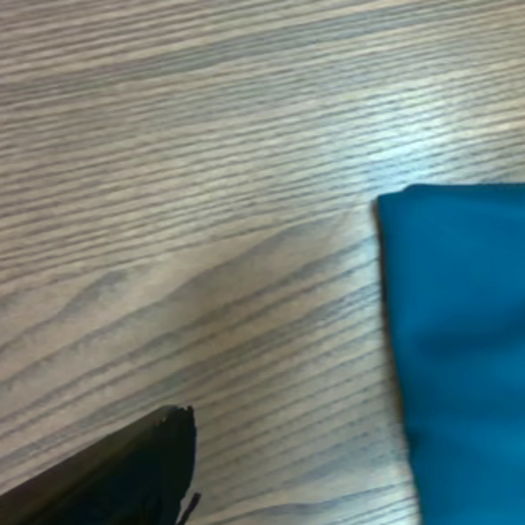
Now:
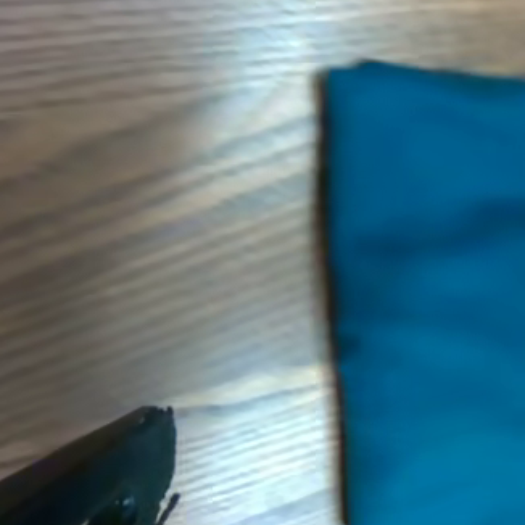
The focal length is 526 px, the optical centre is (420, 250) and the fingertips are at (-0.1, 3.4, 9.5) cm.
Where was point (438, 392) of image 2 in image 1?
[508, 483]
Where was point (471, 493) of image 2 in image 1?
out of view
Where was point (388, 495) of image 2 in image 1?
out of view
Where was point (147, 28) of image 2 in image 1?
[243, 184]
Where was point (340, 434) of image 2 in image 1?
out of view
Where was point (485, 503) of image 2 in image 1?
out of view
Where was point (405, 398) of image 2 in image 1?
[474, 491]
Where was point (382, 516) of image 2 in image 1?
out of view
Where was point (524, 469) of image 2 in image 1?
out of view
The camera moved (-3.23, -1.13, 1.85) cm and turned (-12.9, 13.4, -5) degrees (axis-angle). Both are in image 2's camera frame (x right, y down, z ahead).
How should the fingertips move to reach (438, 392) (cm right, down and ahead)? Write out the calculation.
Match in image 1: (508, 483)
Lens distortion: small
Without the rotation = (508, 483) rotated by (12.9, -13.4, 5) degrees = (368, 352)
Parallax in x = 368 - 438 = -70 px
Pixels from centre = 368 - 420 = -52 px
Depth = (focal length × move right - pixels from centre × move ahead) / parallax = (526 × (-3.23) - (-52) × 1.85) / (-70) = (-1698.98 - (-96.2)) / (-70) = -1602.78 / (-70) = 22.9 cm
Right of the camera = (x - centre x) × depth / focal length = (438 - 420) × 22.9 / 526 = 0.8 cm
Down from the camera = (y - centre y) × depth / focal length = (392 - 250) × 22.9 / 526 = 6.2 cm
From the fingertips = (right, down, depth) - fingertips = (0.8, 6.2, 22.9) - (-0.1, 3.4, 9.5) = (0.9, 2.8, 13.4) cm
Between the fingers? no
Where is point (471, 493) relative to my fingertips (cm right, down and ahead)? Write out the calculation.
Match in image 1: out of view, so can't triangulate
Depth ≈ 24.1 cm
Right of the camera = (x - centre x) × depth / focal length = (471 - 420) × 24.1 / 526 = 2.3 cm
Down from the camera = (y - centre y) × depth / focal length = (493 - 250) × 24.1 / 526 = 11.1 cm
From the fingertips = (right, down, depth) - fingertips = (2.3, 11.1, 24.1) - (-0.1, 3.4, 9.5) = (2.4, 7.7, 14.6) cm
Between the fingers? no
